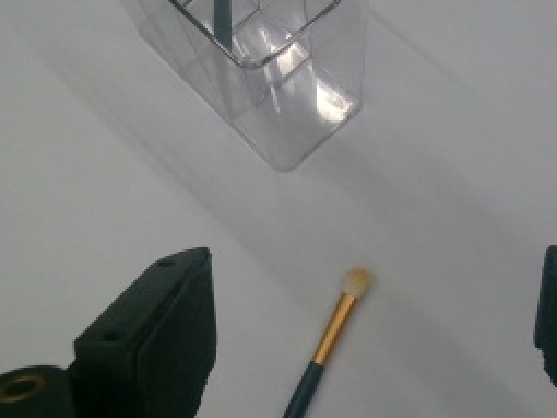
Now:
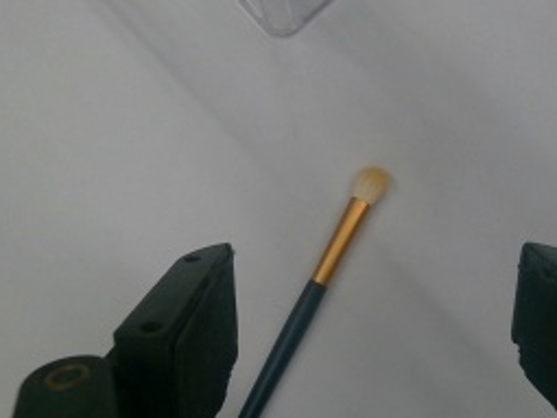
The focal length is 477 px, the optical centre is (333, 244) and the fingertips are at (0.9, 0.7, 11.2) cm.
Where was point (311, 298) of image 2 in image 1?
[312, 377]
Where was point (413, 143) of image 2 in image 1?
[391, 248]
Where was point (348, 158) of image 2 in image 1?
[337, 264]
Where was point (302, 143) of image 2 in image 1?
[301, 252]
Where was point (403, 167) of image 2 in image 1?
[385, 266]
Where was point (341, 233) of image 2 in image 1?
[335, 321]
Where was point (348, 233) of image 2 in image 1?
[340, 321]
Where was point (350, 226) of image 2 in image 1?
[342, 316]
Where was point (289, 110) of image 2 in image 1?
[290, 226]
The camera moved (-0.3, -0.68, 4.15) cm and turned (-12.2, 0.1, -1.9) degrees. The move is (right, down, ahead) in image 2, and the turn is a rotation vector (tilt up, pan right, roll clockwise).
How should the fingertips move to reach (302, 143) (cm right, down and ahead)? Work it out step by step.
Same point in image 1: (301, 252)
Lens distortion: small
Corrected for the turn = (301, 252) rotated by (12.2, -0.1, 1.9) degrees = (301, 148)
Parallax in y = 148 - 143 = 5 px, too small to triangulate
Depth by eye ~ 18.4 cm
Right of the camera = (x - centre x) * depth / focal length = (302 - 333) * 18.4 / 477 = -1.2 cm
Down from the camera = (y - centre y) * depth / focal length = (143 - 244) * 18.4 / 477 = -3.9 cm
From the fingertips = (right, down, depth) - fingertips = (-1.2, -3.9, 18.4) - (0.9, 0.7, 11.2) = (-2.1, -4.6, 7.2) cm
Would closing now pinch that exact spot? no
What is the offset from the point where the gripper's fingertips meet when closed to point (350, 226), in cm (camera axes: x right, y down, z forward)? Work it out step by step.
Same point in image 1: (342, 316)
Lens distortion: small
Corrected for the turn = (342, 316) rotated by (12.2, -0.1, 1.9) degrees = (340, 214)
Parallax in y = 214 - 226 = -12 px
Pixels from centre = 214 - 244 = -30 px
Depth = (focal length * move down - pixels from centre * move ahead) / parallax = (477 * (-0.68) - (-30) * 4.15) / (-12) = (-324.36 - (-124.5)) / (-12) = -199.86 / (-12) = 16.7 cm
Right of the camera = (x - centre x) * depth / focal length = (350 - 333) * 16.7 / 477 = 0.6 cm
Down from the camera = (y - centre y) * depth / focal length = (226 - 244) * 16.7 / 477 = -0.6 cm
From the fingertips = (right, down, depth) - fingertips = (0.6, -0.6, 16.7) - (0.9, 0.7, 11.2) = (-0.3, -1.3, 5.5) cm
Would closing now pinch that exact spot? no
